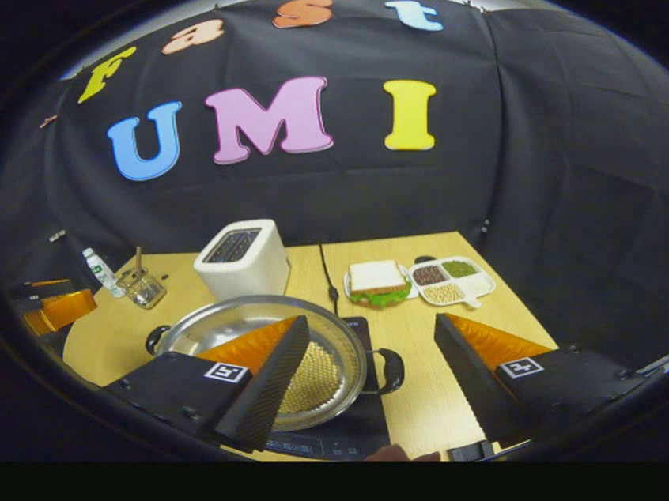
> Give me the width of the sandwich, please. (in meters)
0.104 meters
> Please tell me the depth of the pot as seen from the camera. (in meters)
0.295 meters
> Say which is nearer to the lens: the white toaster or the sandwich.
the white toaster
